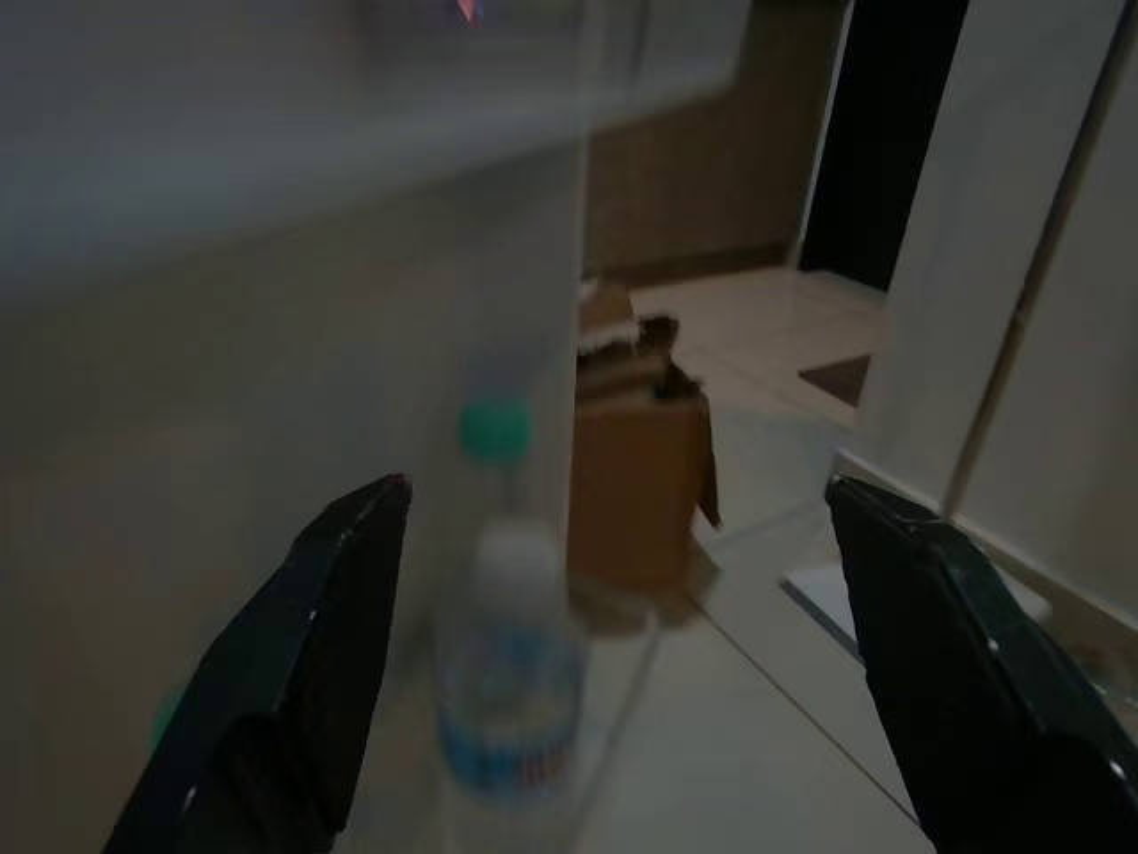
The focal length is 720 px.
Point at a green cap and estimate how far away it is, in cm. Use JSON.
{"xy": [495, 427], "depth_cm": 29.9}
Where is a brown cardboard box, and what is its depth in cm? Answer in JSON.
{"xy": [642, 431], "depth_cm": 84.7}
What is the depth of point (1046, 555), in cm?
94.5
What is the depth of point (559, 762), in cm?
29.5
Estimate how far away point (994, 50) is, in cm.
85.7
